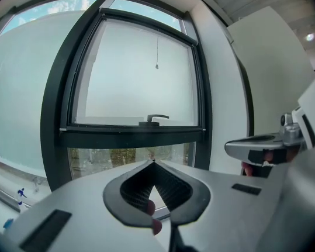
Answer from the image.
depth reading for the spot at pixel (x=225, y=80) (metres):
0.488
depth reading for the spot at pixel (x=161, y=50) (metres):
0.545
the spot at pixel (x=207, y=90) distance from the spot at pixel (x=225, y=80) (metres):
0.154
dist the spot at pixel (x=161, y=50) to the spot at pixel (x=106, y=49) (metres):
0.402
direct distance the spot at pixel (x=171, y=126)–the spot at pixel (x=175, y=56) (metres):
0.589
farther item, the spot at pixel (x=83, y=163) vs the spot at pixel (x=207, y=90):
spot at pixel (x=207, y=90)
the spot at pixel (x=171, y=126) z-depth (metres):
0.516
